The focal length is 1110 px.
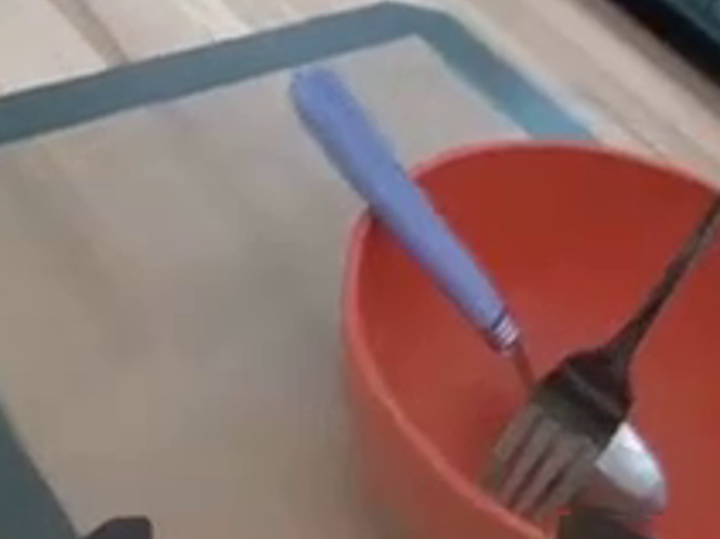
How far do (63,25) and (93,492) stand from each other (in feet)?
0.742

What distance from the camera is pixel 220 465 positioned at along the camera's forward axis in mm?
315

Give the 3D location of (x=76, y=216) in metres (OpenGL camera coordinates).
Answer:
(-0.097, 0.018, -0.376)

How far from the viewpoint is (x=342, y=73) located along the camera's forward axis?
0.469 metres

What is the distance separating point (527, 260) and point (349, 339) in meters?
0.113

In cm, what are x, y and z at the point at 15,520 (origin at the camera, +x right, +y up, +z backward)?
(-9.3, -6.7, -28.7)

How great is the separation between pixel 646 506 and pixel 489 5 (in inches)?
11.75

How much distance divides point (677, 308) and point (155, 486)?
166mm

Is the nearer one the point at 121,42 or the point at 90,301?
the point at 90,301

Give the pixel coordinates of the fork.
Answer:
(650, 312)

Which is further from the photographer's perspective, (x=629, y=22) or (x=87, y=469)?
(x=629, y=22)

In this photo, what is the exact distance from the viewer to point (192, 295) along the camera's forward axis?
1.184ft

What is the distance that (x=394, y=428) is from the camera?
0.245m

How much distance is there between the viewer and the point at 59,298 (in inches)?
13.66

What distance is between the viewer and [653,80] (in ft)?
1.701

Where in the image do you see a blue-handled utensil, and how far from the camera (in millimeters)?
(397, 209), 305 millimeters

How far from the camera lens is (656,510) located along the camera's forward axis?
30.9 centimetres

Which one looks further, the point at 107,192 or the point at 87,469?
the point at 107,192

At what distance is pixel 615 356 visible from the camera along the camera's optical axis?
0.951ft
